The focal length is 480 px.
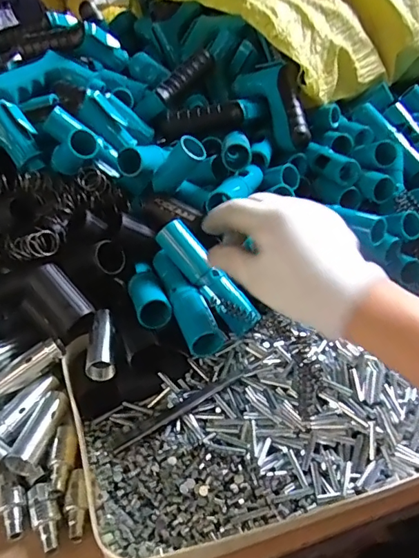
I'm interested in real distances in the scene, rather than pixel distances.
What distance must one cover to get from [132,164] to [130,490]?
0.301 m

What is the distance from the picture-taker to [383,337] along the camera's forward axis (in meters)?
0.304

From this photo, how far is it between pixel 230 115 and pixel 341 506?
1.399 ft

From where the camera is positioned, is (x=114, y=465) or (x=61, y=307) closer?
(x=114, y=465)

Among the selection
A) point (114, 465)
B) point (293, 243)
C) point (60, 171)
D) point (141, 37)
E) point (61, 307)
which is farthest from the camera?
point (141, 37)

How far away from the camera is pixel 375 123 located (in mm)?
622

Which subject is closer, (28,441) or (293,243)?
(293,243)

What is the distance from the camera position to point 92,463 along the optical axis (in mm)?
372

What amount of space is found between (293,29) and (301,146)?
0.154 metres

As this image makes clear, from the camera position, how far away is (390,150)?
54.6cm

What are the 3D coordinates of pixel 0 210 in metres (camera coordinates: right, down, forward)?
(-0.211, -0.069, 0.484)

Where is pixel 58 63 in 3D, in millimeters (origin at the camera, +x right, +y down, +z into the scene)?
(-190, -272, 605)

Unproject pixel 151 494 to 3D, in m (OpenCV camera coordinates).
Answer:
(-0.042, 0.157, 0.353)

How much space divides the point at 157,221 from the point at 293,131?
21.1 cm

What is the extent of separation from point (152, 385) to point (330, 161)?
31.9 cm

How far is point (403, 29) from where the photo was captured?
66.6 cm

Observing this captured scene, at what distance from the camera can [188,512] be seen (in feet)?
1.110

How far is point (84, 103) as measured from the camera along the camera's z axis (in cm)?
51.4

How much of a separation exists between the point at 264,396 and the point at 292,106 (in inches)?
14.14

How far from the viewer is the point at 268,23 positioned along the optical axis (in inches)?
23.01

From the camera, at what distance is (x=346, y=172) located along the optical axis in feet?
1.757

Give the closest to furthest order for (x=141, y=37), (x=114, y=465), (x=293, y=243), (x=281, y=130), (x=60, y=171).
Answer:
(x=293, y=243) → (x=114, y=465) → (x=60, y=171) → (x=281, y=130) → (x=141, y=37)

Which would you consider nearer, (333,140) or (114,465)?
(114,465)
